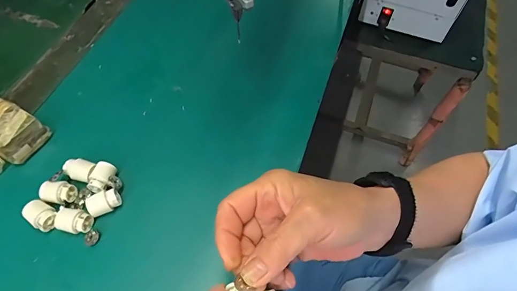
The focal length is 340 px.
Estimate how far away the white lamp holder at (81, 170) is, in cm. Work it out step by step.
Endpoints: (63, 164), (90, 174)
Physical size ≈ 2.9 cm
Apparent size = sqrt((90 - 63)^2 + (174 - 164)^2) = 29 px
Depth = focal length * physical size / apparent size = 340 * 2.9 / 29 = 34.0 cm
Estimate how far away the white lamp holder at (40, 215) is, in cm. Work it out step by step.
Endpoints: (22, 209), (54, 227)
Physical size ≈ 3.4 cm
Apparent size = sqrt((54 - 22)^2 + (227 - 209)^2) = 37 px
Depth = focal length * physical size / apparent size = 340 * 3.4 / 37 = 31.2 cm
